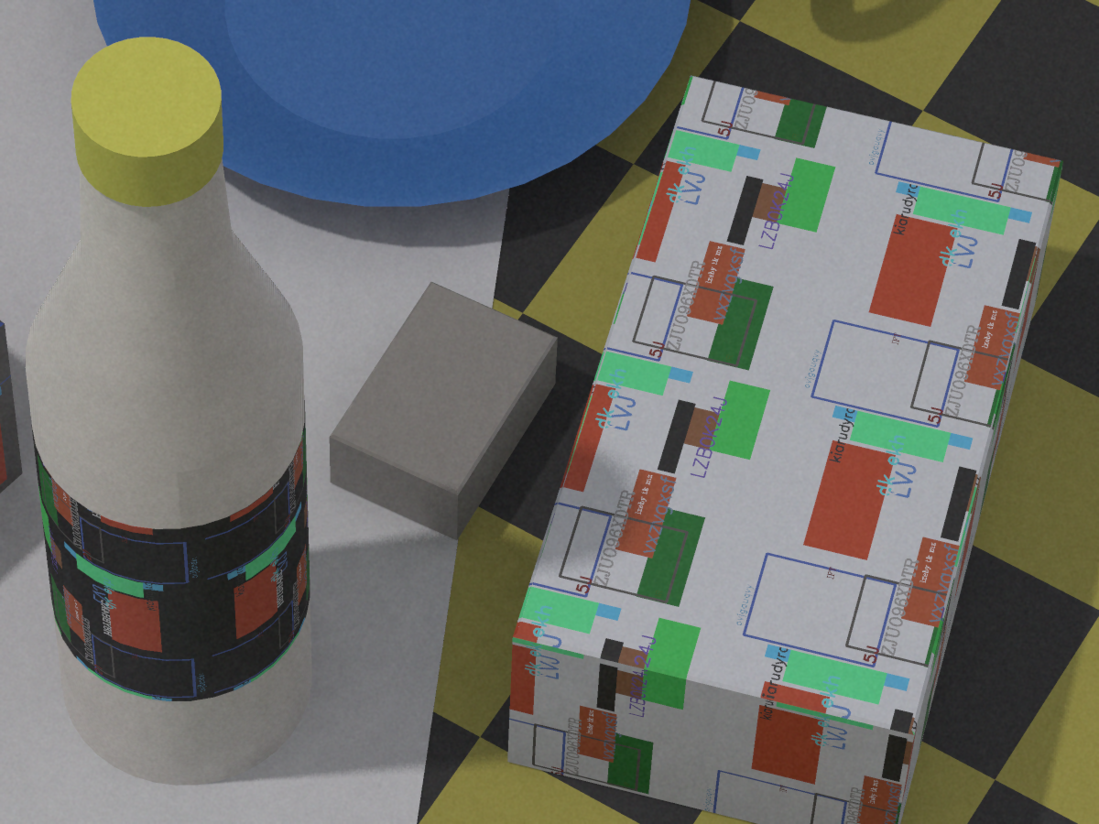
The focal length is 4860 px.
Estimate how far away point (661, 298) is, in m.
1.157
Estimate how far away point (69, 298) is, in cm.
102.2
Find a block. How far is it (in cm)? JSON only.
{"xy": [442, 410], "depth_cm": 118.3}
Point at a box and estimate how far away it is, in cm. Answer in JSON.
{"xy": [781, 463], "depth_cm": 113.3}
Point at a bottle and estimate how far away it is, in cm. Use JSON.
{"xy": [169, 441], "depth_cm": 102.9}
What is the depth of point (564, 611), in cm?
110.9
